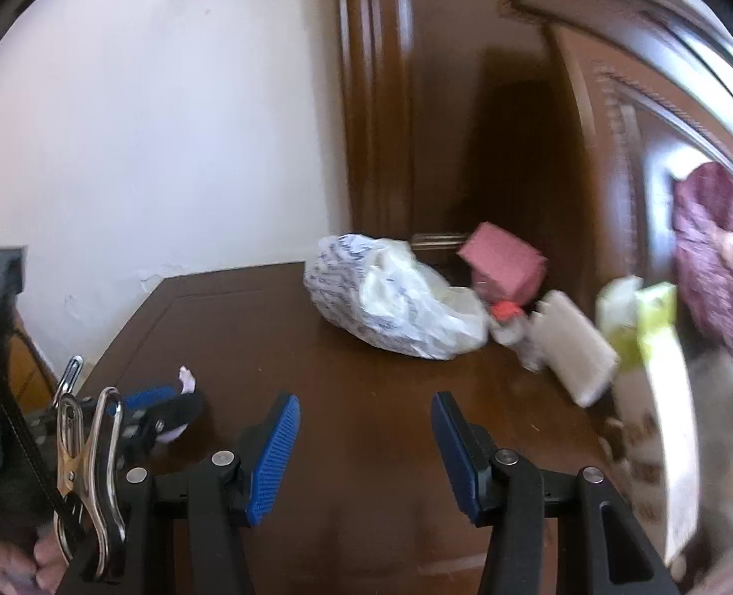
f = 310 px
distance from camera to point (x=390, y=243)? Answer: 9.3 in
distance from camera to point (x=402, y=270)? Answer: 8.1 in
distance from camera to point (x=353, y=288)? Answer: 8.1 in
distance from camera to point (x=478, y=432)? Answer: 3.3 in
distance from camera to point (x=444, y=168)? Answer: 11.2 in
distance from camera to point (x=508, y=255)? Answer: 9.9 in
